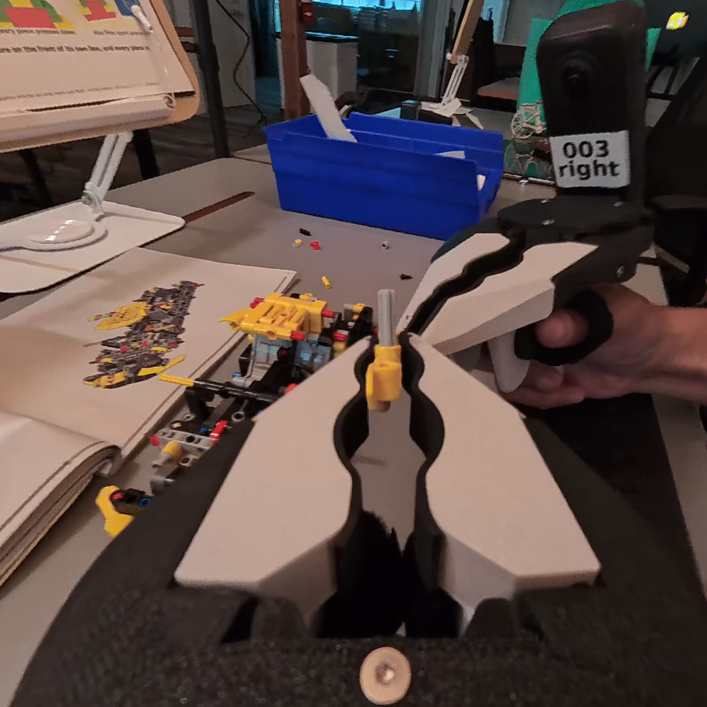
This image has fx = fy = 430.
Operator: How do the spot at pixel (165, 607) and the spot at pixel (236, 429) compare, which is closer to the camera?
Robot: the spot at pixel (165, 607)
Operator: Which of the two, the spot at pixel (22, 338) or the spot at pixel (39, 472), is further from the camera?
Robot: the spot at pixel (22, 338)
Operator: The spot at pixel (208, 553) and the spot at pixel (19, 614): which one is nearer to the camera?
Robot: the spot at pixel (208, 553)
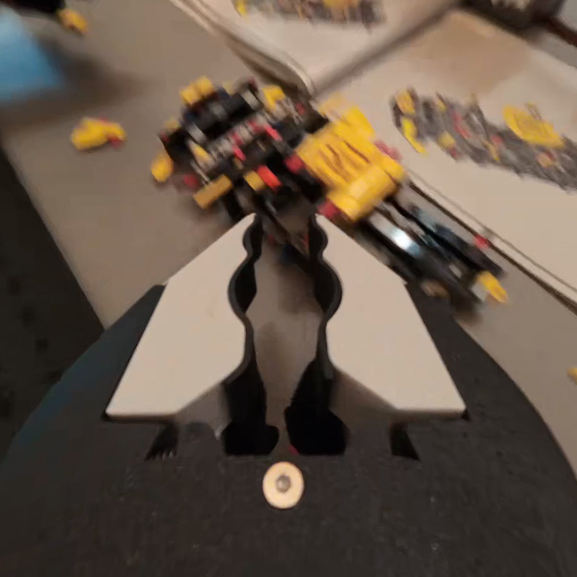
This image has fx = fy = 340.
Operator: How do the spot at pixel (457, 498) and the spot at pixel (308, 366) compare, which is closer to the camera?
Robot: the spot at pixel (457, 498)
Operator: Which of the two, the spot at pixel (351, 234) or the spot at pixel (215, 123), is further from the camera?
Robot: the spot at pixel (215, 123)
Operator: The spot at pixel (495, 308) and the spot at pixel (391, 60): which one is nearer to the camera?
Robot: the spot at pixel (495, 308)
